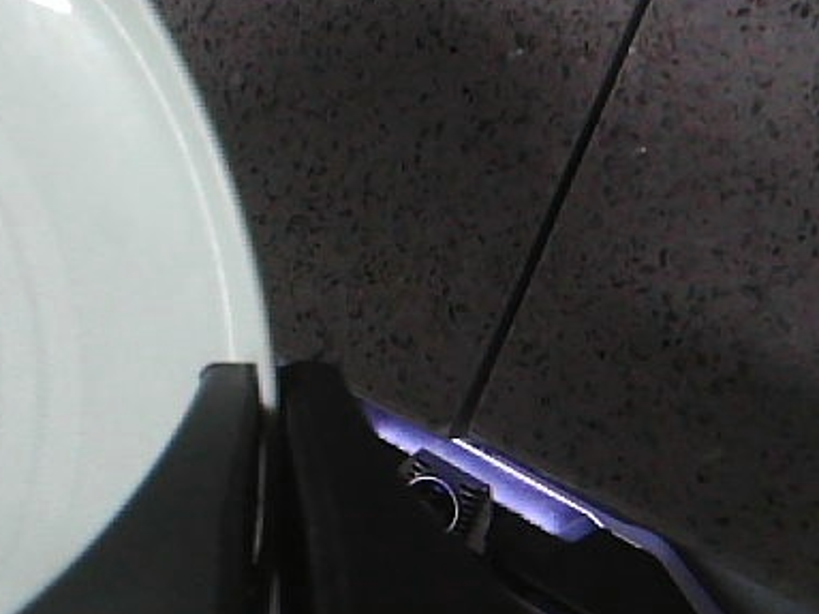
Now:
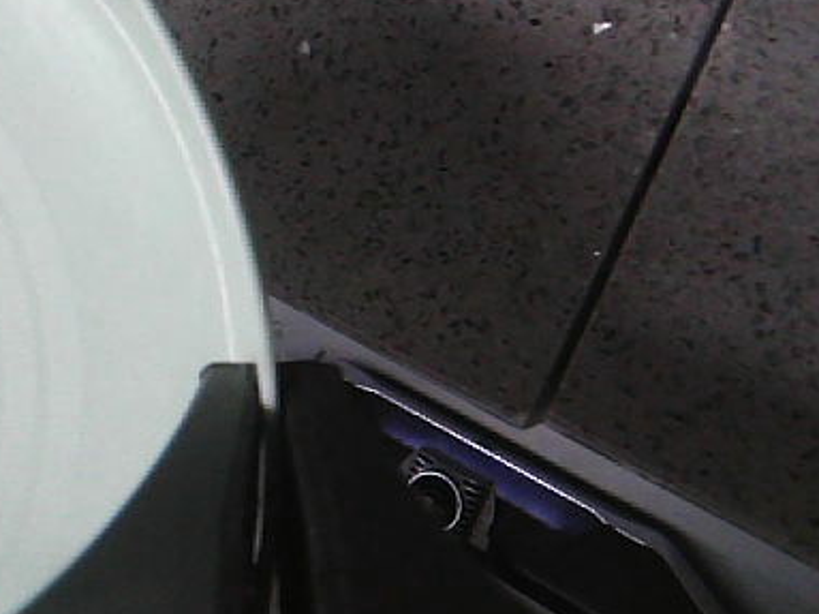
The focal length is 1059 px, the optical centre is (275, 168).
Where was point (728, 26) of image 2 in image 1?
[634, 50]
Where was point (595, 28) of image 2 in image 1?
[510, 55]
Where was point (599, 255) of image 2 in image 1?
[516, 271]
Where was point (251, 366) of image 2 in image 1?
on the gripper
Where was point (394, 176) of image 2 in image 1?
[324, 198]
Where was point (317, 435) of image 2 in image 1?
on the gripper
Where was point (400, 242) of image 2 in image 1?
[331, 262]
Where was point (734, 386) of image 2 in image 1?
[644, 394]
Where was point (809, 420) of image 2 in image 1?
[714, 426]
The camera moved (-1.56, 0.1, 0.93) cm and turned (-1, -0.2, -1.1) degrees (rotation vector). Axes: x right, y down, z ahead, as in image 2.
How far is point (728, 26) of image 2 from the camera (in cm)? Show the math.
In image 1: (634, 50)
Lens distortion: small
Without the rotation = (634, 50) rotated by (1, 0.2, 1.1) degrees = (641, 38)
Shift in x = 641 - 728 = -87 px
Pixels from centre = 641 - 275 = 366 px
Depth = (focal length * move right - pixels from centre * move ahead) / shift = (1059 * (-1.56) - 366 * 0.93) / (-87) = (-1652.04 - 340.38) / (-87) = -1992.42 / (-87) = 22.9 cm
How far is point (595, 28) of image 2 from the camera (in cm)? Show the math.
In image 1: (510, 55)
Lens distortion: small
Without the rotation = (510, 55) rotated by (1, 0.2, 1.1) degrees = (517, 41)
Shift in x = 517 - 595 = -78 px
Pixels from centre = 517 - 275 = 242 px
Depth = (focal length * move right - pixels from centre * move ahead) / shift = (1059 * (-1.56) - 242 * 0.93) / (-78) = (-1652.04 - 225.06) / (-78) = -1877.1 / (-78) = 24.1 cm
